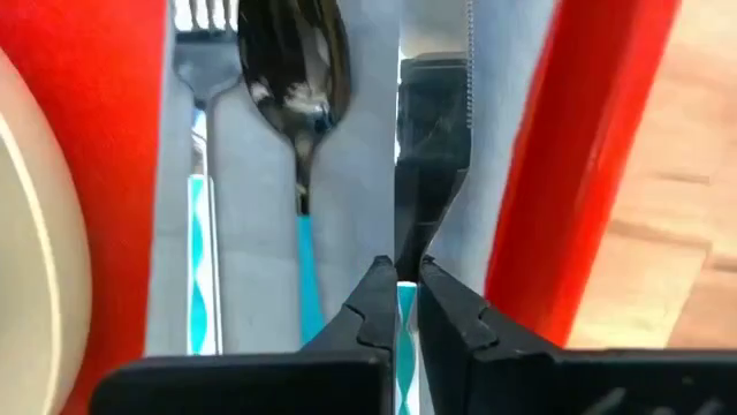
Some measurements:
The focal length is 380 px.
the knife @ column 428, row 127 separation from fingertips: 1.6 in.
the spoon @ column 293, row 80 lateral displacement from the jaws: Left 1.4 in.
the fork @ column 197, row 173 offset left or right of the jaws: Left 2.9 in.
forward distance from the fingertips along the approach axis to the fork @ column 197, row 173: 1.2 in.
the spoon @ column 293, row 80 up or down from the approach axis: Up.
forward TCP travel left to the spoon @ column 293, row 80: 1.1 in.
